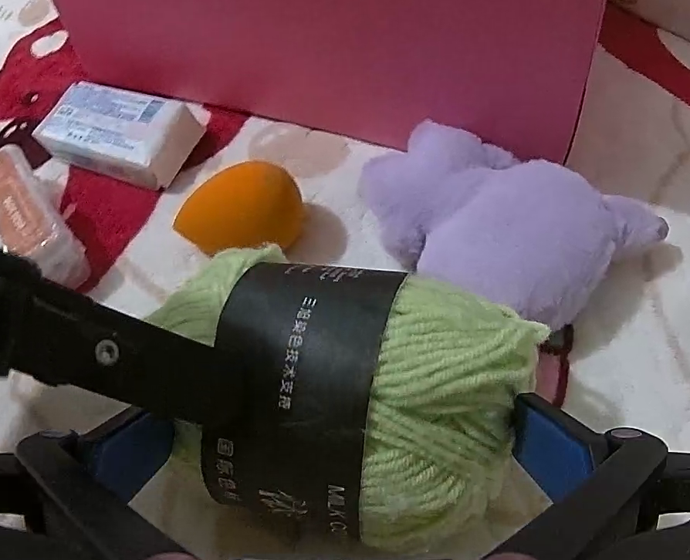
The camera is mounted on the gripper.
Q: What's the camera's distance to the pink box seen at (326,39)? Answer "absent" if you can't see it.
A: 8.6 in
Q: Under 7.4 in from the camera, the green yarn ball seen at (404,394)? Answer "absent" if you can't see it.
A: Yep
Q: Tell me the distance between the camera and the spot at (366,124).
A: 9.9 in
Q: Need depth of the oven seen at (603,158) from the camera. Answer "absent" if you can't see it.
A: absent
